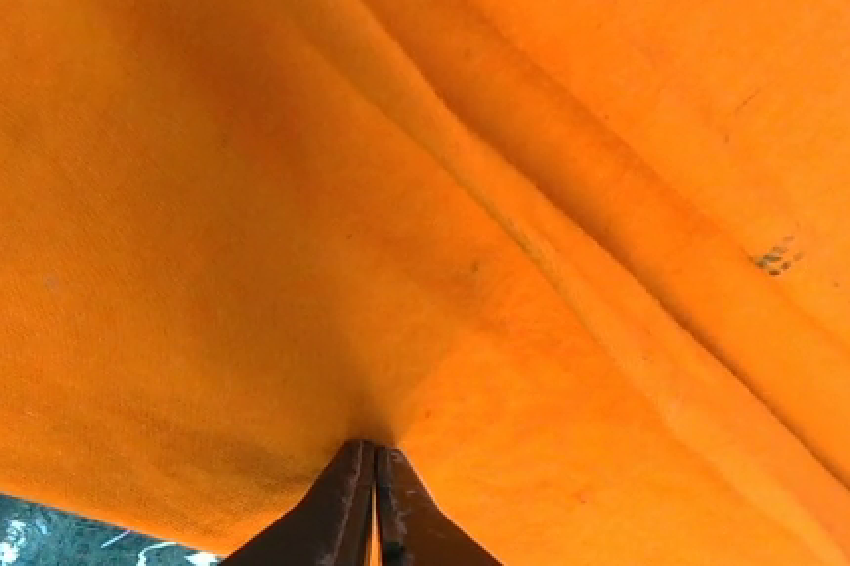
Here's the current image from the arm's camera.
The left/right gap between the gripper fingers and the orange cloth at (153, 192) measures 3 cm to the left.
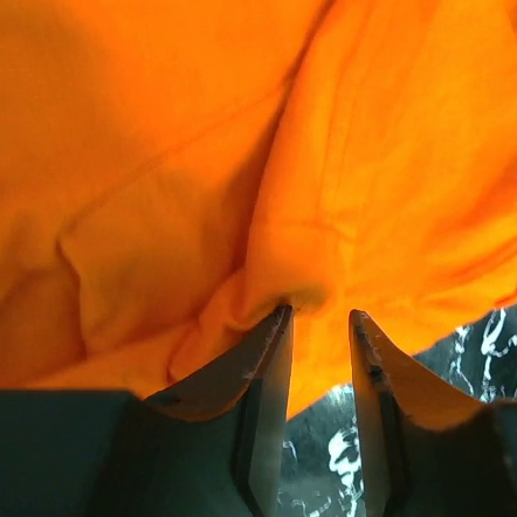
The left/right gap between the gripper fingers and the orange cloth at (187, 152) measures 4 cm to the left.
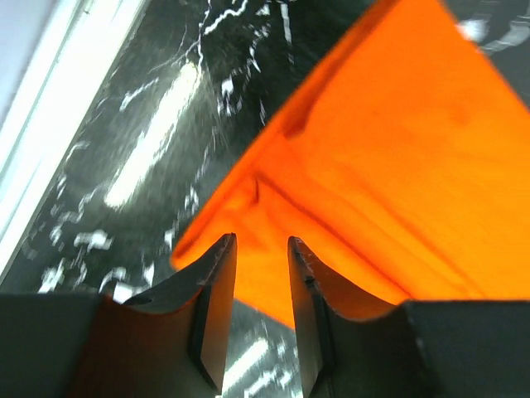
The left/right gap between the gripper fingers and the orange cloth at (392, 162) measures 8 cm to the right.
